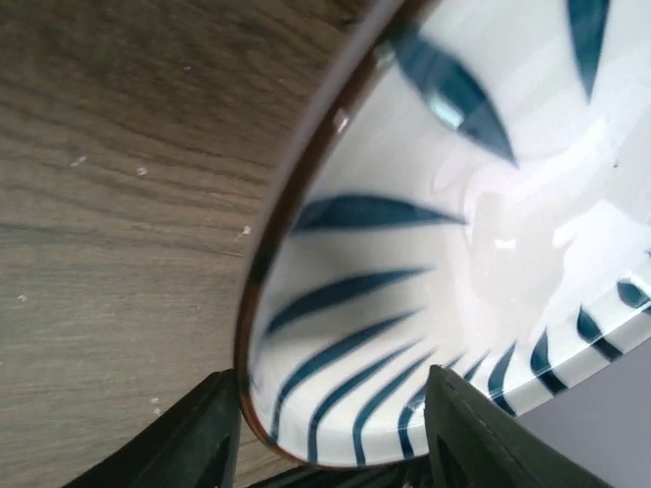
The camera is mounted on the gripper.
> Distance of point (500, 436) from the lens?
I'd estimate 6.0 cm.
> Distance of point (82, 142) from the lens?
I'd estimate 16.6 cm.
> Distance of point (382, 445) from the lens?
I'd estimate 14.3 cm.
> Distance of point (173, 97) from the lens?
I'd estimate 18.6 cm.
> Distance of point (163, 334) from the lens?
I'd estimate 21.7 cm.
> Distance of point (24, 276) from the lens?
I'd estimate 16.5 cm.
